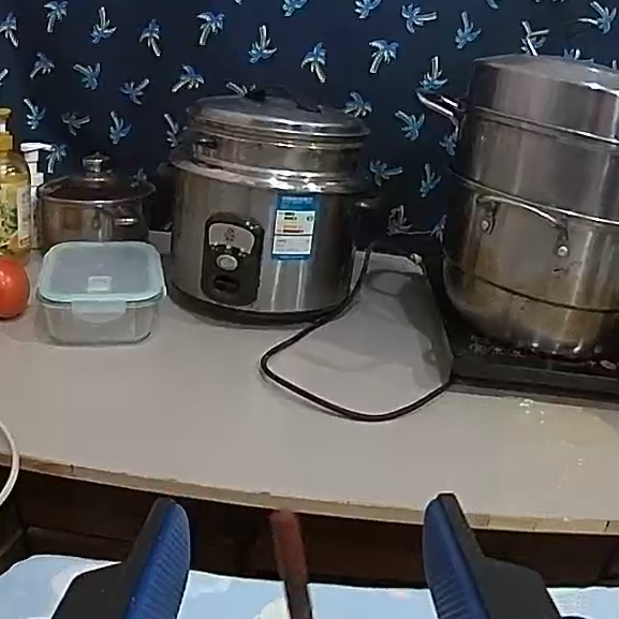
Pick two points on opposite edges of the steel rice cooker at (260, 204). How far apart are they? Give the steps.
Physical size ≈ 22.4 cm
Edge pixels: (175, 203), (359, 206)
Size in the image = √((359 − 175)² + (206 − 203)²) = 184 px
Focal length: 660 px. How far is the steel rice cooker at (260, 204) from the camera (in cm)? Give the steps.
Depth = focal length × physical size / size in the image = 660 × 22.4 / 184 = 80.3 cm
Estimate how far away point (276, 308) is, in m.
0.80
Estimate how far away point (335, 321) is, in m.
0.86
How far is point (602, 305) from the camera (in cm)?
69.2
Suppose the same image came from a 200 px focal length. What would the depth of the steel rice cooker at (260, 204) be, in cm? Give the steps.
Depth = focal length × physical size / size in the image = 200 × 22.4 / 184 = 24.3 cm
